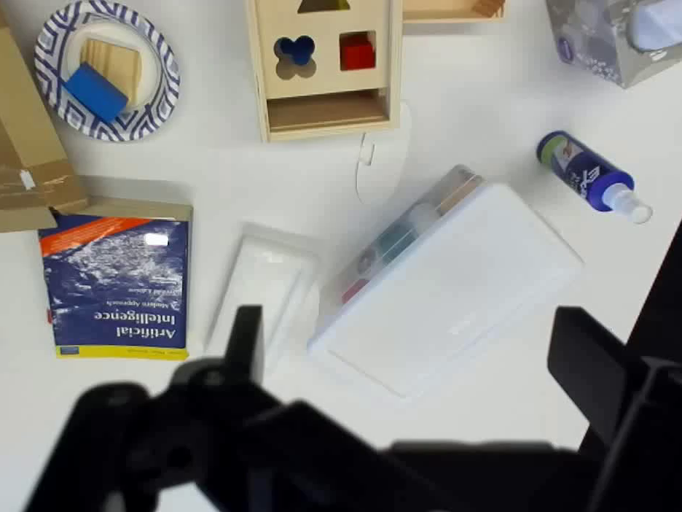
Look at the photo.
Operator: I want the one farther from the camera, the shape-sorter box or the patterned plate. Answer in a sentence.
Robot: From the camera's viewpoint, the farther of the shape-sorter box and the patterned plate is the patterned plate.
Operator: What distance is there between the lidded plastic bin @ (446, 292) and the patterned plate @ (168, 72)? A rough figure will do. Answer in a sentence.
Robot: The real-world distance between the lidded plastic bin and the patterned plate is approximately 41 cm.
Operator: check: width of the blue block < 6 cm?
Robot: Yes.
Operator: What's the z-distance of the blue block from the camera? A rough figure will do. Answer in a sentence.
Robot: Along the camera's viewing axis, the blue block is 60 cm out.
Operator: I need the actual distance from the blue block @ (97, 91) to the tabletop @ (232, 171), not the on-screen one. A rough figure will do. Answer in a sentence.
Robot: Going straight from the blue block to the tabletop covers 18 cm.
